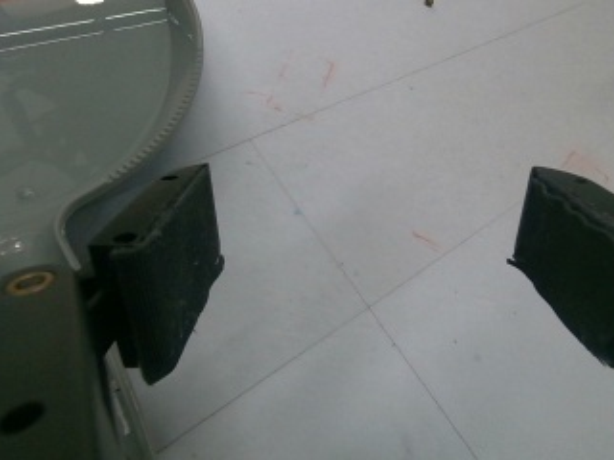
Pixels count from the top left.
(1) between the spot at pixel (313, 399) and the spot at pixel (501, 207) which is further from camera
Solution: Looks like the spot at pixel (501, 207).
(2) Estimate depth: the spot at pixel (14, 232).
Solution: Its depth is about 151 millimetres.
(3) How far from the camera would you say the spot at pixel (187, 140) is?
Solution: About 187 millimetres from the camera.
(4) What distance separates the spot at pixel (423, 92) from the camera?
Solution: Roughly 219 millimetres from the viewpoint.
